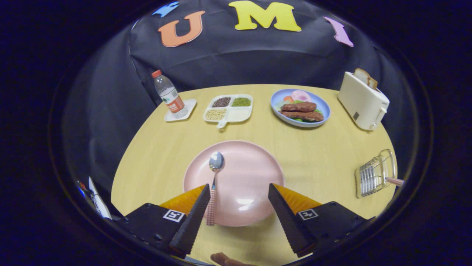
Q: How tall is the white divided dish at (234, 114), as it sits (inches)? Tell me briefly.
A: The white divided dish at (234, 114) stands 0.9 in high.
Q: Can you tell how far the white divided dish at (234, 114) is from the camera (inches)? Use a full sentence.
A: The z-distance from the camera to the white divided dish at (234, 114) is 14.9 in.
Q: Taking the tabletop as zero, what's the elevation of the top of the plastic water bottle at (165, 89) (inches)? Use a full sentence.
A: The top of the plastic water bottle at (165, 89) is 9.0 in above the tabletop.
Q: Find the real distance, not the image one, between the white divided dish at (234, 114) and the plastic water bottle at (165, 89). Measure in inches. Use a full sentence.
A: In the real scene, the white divided dish at (234, 114) and the plastic water bottle at (165, 89) are separated by 10.5 in, point to point.
